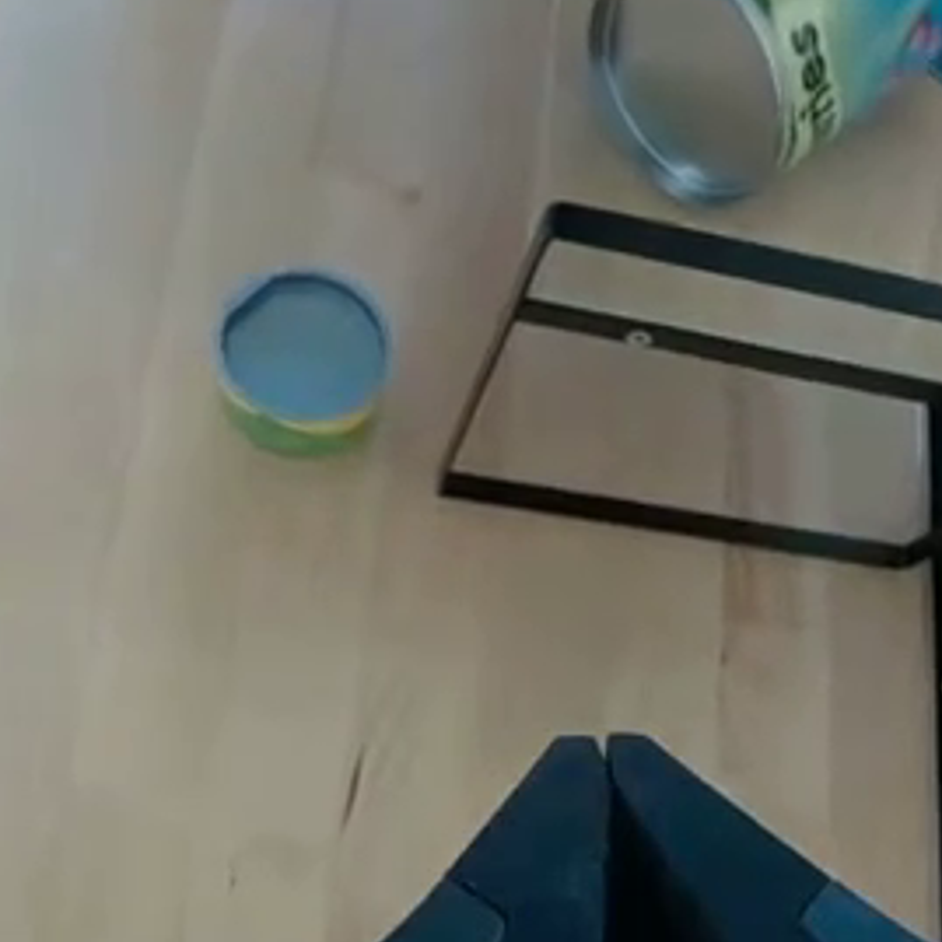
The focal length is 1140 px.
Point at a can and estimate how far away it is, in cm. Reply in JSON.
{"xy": [751, 36], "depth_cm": 27.6}
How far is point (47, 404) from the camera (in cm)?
43.0
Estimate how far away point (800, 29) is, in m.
0.279
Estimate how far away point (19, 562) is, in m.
0.410
